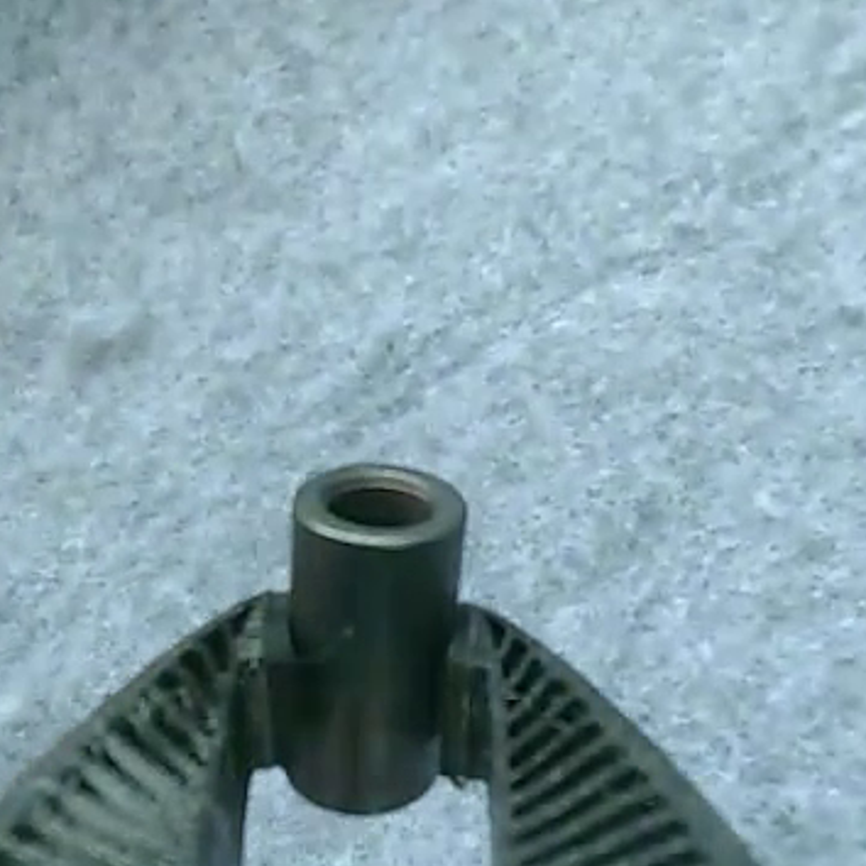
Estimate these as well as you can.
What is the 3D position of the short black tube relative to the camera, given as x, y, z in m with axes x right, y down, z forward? [-0.008, 0.016, 0.111]
